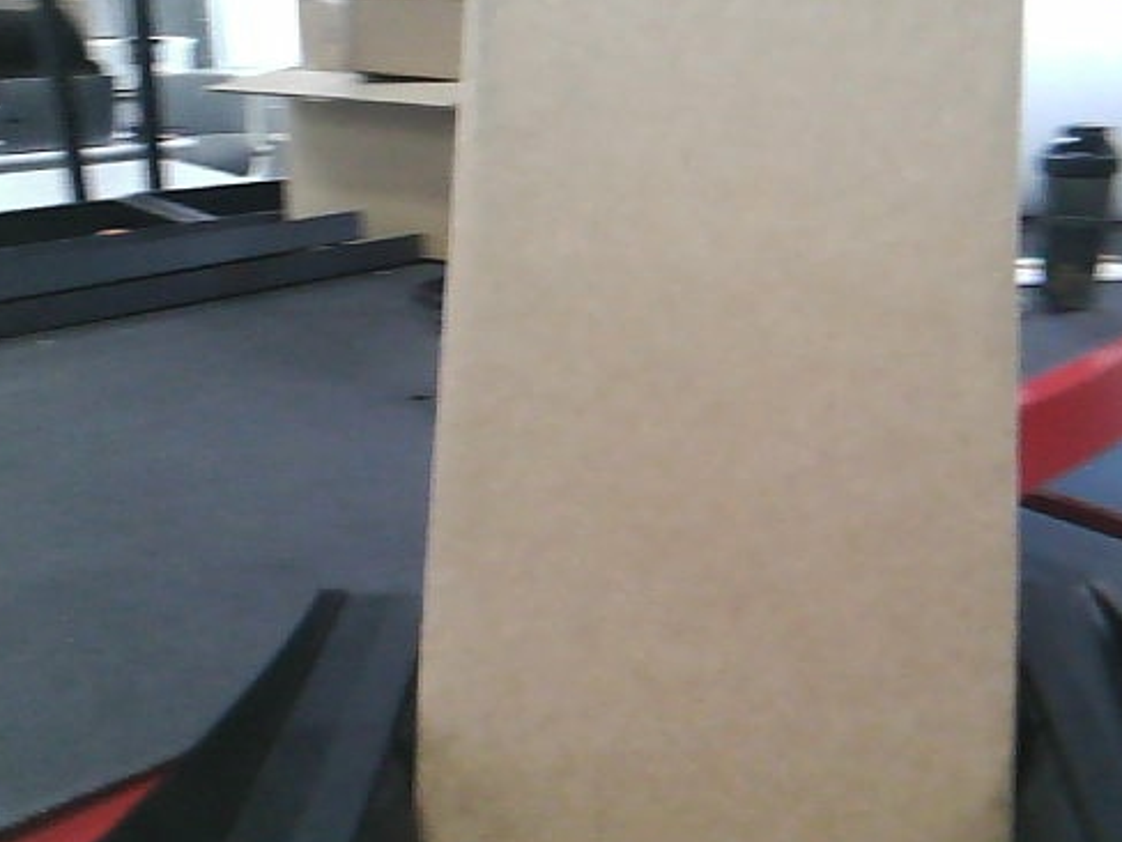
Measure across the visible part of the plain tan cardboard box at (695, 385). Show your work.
True size ≈ 4.9 cm
Endpoints: (443, 381), (1013, 391)
Size in the image = √((1013 − 443)² + (391 − 381)²) = 570 px
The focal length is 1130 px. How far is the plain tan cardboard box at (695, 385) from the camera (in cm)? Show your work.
Depth = focal length × true size / size in the image = 1130 × 4.9 / 570 = 9.7 cm
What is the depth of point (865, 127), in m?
0.098
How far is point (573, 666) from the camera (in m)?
0.095
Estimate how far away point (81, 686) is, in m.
0.604
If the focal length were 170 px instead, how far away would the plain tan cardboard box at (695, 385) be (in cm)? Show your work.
Depth = focal length × true size / size in the image = 170 × 4.9 / 570 = 1.5 cm
